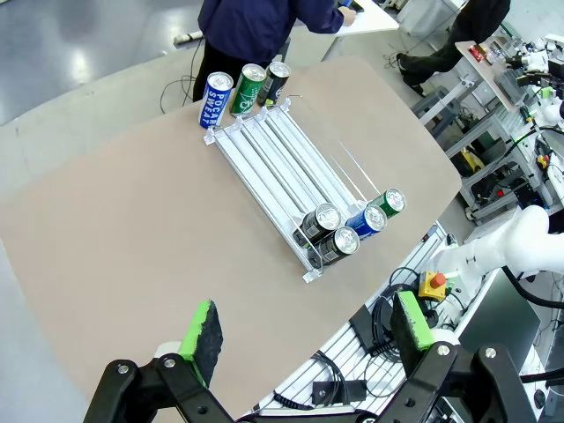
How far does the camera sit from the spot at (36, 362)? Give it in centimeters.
96.2 cm
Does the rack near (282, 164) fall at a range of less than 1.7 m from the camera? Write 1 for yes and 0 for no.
1
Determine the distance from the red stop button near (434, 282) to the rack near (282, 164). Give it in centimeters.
55.3 cm
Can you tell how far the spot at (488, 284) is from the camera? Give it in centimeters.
94.8 cm
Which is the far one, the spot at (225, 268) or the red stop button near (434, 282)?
The red stop button near (434, 282)
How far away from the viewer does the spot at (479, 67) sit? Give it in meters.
1.490 m
